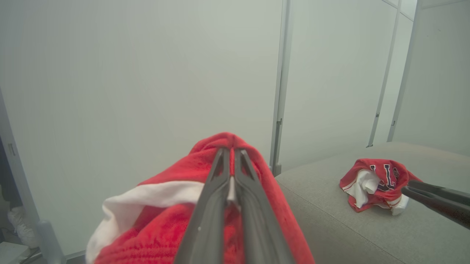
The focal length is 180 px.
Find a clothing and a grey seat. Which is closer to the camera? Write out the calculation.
Clothing: pixel (374, 180), depth: about 46.0 cm
Grey seat: pixel (368, 237), depth: about 40.5 cm
Depths: 40.5 < 46.0
Answer: grey seat
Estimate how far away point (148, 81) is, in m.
0.60
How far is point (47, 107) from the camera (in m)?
0.49
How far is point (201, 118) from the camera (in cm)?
73.6
